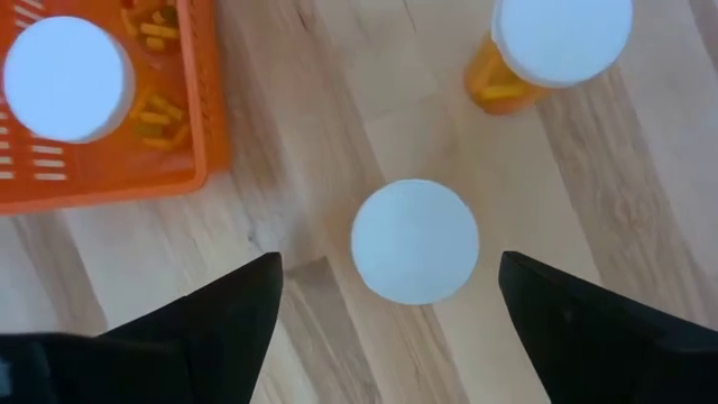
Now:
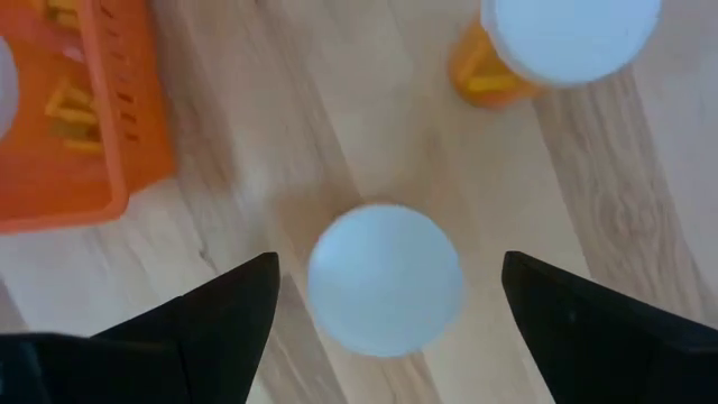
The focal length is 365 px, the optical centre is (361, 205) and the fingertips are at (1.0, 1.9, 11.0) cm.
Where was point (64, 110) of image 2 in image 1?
[145, 113]
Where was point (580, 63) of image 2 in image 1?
[570, 63]
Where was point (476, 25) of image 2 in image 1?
[487, 40]
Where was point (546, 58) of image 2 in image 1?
[543, 62]
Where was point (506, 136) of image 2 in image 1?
[515, 137]
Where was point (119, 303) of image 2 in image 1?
[176, 278]
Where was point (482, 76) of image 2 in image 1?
[494, 86]
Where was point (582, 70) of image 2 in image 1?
[575, 68]
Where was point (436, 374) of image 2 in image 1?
[455, 350]
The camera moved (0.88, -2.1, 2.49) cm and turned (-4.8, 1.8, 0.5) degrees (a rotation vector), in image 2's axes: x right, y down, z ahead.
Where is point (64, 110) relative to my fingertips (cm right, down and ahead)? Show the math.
Match in image 1: (145, 113)
Lens distortion: small
Without the rotation = (145, 113) rotated by (4.8, -1.8, -0.5) degrees = (122, 80)
Shift in x = 122 - 64 = 58 px
Pixels from centre = 122 - 361 = -239 px
Depth = (focal length * move right - pixels from centre * move ahead) / shift = (365 * 0.88 - (-239) * 2.49) / 58 = (321.2 - (-595.11)) / 58 = 916.31 / 58 = 15.8 cm
Right of the camera ≈ -13.1 cm
Down from the camera ≈ -4.2 cm
Offset = (right, down, depth) - fingertips = (-13.1, -4.2, 15.8) - (1.0, 1.9, 11.0) = (-14.1, -6.1, 4.8) cm
If I closed now, would that point be between the fingertips? no
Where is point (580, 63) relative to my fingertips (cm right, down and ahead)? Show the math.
Match in image 1: (570, 63)
Lens distortion: small
Without the rotation = (570, 63) rotated by (4.8, -1.8, -0.5) degrees = (561, 28)
Shift in y = 28 - 63 = -35 px
Pixels from centre = 28 - 205 = -177 px
Depth = (focal length * move down - pixels from centre * move ahead) / shift = (365 * (-2.1) - (-177) * 2.49) / (-35) = (-766.5 - (-440.73)) / (-35) = -325.77 / (-35) = 9.3 cm
Right of the camera = (x - centre x) * depth / focal length = (580 - 361) * 9.3 / 365 = 5.6 cm
Down from the camera = (y - centre y) * depth / focal length = (63 - 205) * 9.3 / 365 = -3.6 cm
Offset = (right, down, depth) - fingertips = (5.6, -3.6, 9.3) - (1.0, 1.9, 11.0) = (4.6, -5.5, -1.7) cm
If I closed now, would that point be between the fingertips? no
